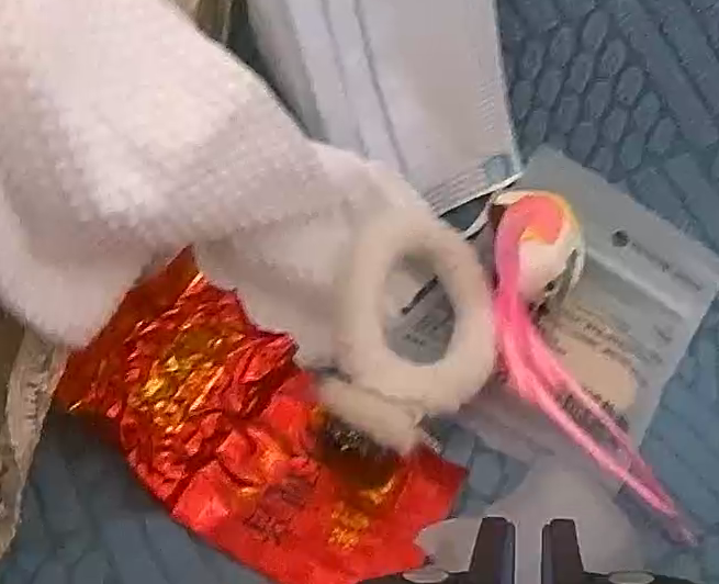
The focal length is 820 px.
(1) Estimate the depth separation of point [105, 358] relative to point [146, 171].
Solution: Approximately 32 millimetres.
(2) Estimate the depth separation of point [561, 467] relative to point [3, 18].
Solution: Approximately 89 millimetres.
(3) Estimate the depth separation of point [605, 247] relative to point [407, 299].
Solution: Approximately 39 millimetres.
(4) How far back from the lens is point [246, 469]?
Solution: Approximately 198 millimetres.
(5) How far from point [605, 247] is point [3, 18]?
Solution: Approximately 205 millimetres.
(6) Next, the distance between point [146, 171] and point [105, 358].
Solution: Approximately 54 millimetres.
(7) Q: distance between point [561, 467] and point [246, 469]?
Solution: Approximately 84 millimetres.
